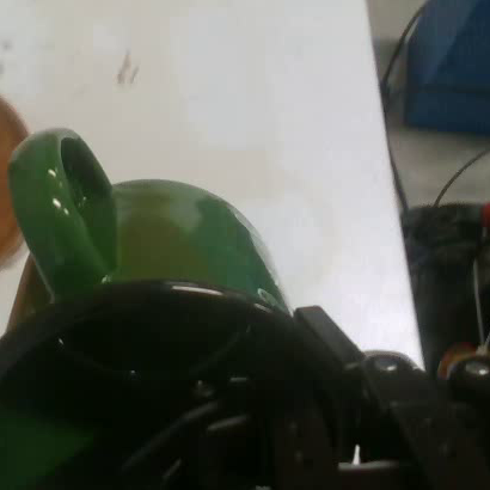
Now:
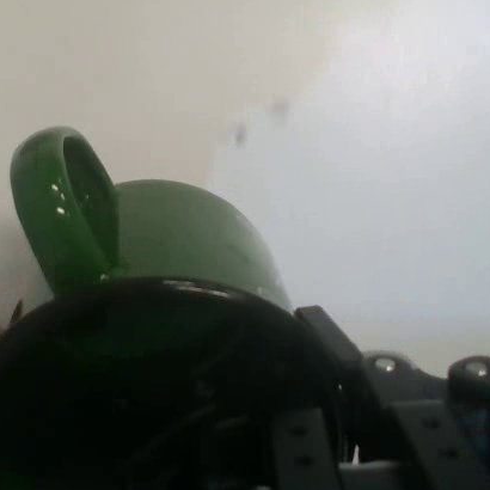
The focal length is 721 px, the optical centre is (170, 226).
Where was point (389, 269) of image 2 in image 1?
out of view
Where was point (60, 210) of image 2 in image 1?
moved
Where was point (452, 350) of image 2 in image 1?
out of view
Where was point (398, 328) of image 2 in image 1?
out of view
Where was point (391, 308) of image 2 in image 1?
out of view
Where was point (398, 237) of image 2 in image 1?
out of view
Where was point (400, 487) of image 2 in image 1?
on the gripper
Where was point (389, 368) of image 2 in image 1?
on the gripper
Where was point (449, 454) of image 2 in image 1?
on the gripper
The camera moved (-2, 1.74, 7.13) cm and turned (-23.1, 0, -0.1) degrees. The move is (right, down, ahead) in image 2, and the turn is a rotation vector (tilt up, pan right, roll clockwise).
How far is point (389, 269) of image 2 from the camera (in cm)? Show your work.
Same point in image 1: out of view, so can't triangulate
Estimated depth ≈ 31.7 cm
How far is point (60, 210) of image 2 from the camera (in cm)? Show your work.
Same point in image 1: it moved, so can't triangulate
Estimated depth ≈ 14.0 cm
